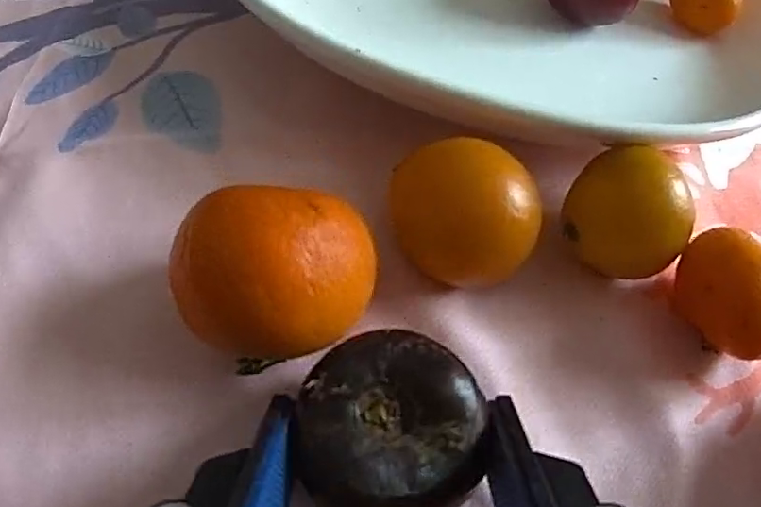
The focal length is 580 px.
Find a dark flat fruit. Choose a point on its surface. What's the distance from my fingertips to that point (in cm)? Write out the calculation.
Where the fingertips would meet: at (387, 412), depth ≈ 13.1 cm
Dark flat fruit: at (390, 437), depth ≈ 10.6 cm
Ahead = object depth − fingertip depth = 10.6 − 13.1 = -2.5 cm
Right of the fingertips ≈ 0.1 cm
Down from the fingertips ≈ -0.1 cm
Distance = √(ahead² + right² + down²) = √((-2.5)² + 0.1² + (-0.1)²) = 2.5 cm
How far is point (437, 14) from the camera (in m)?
0.203
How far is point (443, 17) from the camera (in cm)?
20.3
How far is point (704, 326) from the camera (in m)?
0.135
